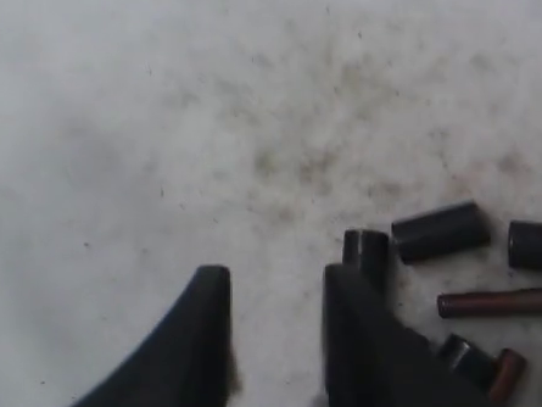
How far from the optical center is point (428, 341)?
23.1 centimetres

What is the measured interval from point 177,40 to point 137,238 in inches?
4.08

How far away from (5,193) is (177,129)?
10.2 cm

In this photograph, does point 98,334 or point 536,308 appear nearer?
point 536,308

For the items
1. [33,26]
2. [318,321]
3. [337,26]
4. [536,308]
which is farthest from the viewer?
[33,26]

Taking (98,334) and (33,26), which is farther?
(33,26)

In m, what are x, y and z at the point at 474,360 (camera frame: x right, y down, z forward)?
(0.071, 0.054, 0.216)

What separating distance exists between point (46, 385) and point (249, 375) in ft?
0.324

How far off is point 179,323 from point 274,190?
177 mm

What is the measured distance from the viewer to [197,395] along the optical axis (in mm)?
83

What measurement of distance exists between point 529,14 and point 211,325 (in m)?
0.219

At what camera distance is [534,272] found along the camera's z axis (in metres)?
0.227

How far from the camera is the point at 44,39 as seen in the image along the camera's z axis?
33.6cm

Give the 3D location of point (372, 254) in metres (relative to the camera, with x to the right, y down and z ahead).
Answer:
(0.039, 0.019, 0.235)

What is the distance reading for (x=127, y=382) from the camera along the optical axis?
0.080 meters

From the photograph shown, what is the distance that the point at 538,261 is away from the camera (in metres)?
0.215

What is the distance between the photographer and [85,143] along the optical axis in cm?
30.9

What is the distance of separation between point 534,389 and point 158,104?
0.675 ft

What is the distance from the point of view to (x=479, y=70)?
0.251 m

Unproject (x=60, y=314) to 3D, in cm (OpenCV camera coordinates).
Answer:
(-9.9, 5.2, 29.1)

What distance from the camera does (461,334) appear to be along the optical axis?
23.1 centimetres

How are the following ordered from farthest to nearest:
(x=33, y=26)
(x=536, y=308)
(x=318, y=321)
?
(x=33, y=26) > (x=318, y=321) > (x=536, y=308)

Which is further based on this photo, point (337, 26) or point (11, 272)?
point (11, 272)
